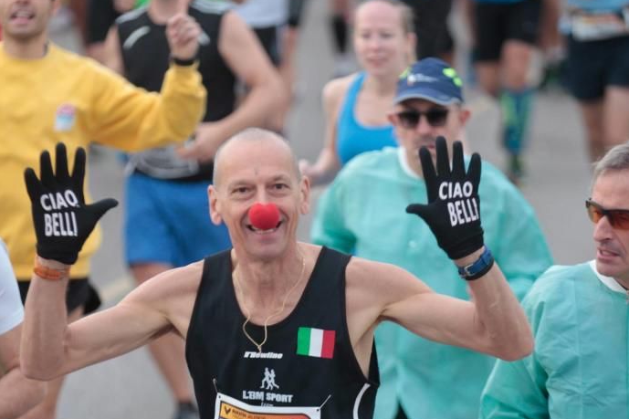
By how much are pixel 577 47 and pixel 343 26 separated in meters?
9.09

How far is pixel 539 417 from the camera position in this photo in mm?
9041

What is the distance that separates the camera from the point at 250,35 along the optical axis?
1530 centimetres

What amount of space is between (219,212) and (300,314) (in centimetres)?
45

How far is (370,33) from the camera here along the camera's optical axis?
14457 millimetres

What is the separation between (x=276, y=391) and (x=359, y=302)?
1.04ft

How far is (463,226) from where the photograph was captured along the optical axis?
782 cm

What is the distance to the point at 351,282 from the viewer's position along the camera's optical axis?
8508mm

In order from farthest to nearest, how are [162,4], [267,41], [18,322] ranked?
[267,41] > [162,4] > [18,322]

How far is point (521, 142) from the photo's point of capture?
22.9 metres

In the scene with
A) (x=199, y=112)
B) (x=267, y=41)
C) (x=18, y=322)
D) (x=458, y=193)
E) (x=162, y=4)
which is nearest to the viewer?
(x=458, y=193)

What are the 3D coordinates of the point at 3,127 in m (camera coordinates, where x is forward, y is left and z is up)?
(12.41, 1.18, 0.31)

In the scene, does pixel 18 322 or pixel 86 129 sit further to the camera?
pixel 86 129

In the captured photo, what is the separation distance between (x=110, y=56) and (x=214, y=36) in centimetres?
63

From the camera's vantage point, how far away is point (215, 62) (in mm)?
15230

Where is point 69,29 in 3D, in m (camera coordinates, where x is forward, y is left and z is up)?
(33.24, 2.48, 1.83)

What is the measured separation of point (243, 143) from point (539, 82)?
21276 mm

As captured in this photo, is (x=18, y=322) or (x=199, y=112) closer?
(x=18, y=322)

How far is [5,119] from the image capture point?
12414 millimetres

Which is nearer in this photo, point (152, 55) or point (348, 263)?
point (348, 263)

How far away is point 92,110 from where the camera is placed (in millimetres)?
12824

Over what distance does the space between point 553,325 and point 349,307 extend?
625 mm

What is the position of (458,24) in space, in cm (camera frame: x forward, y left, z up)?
(3513, -155, 199)
